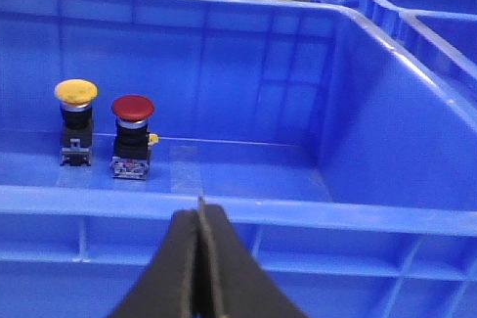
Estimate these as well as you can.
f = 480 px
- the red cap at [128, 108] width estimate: 0.038 m
